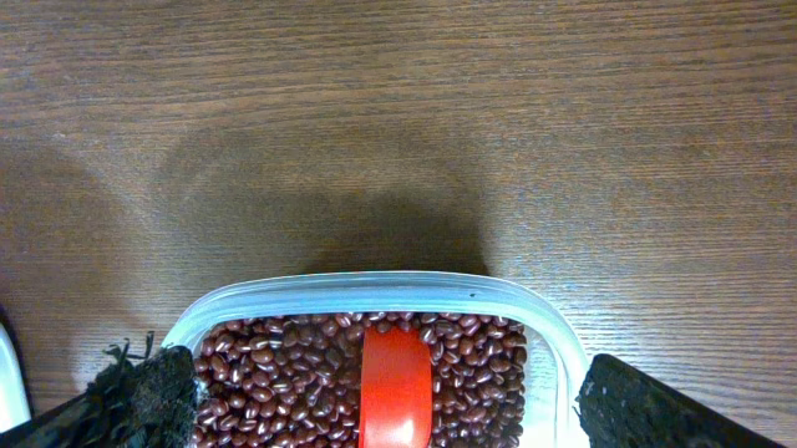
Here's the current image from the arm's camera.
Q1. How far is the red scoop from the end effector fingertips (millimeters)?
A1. Approx. 71 mm

